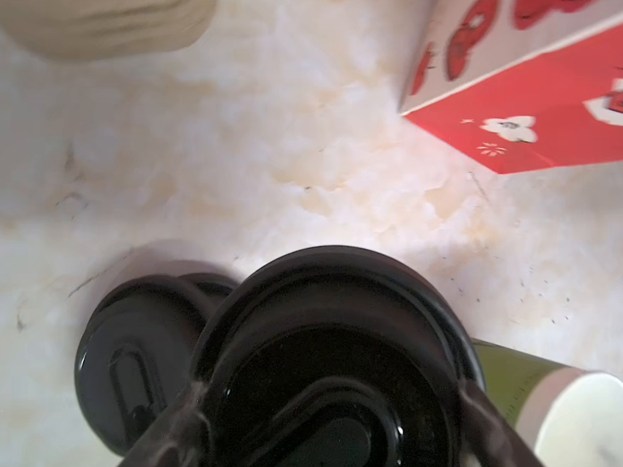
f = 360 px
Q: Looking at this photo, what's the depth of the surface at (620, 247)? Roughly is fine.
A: Roughly 14 in.
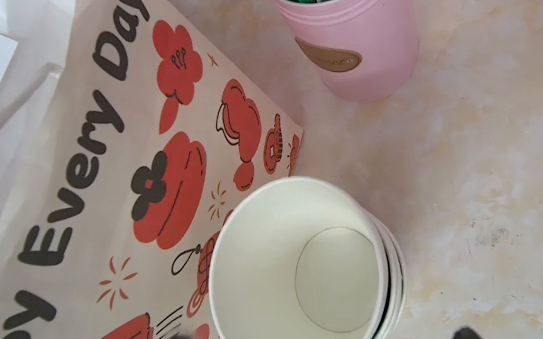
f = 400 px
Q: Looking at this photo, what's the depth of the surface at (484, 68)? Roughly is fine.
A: Roughly 13 in.
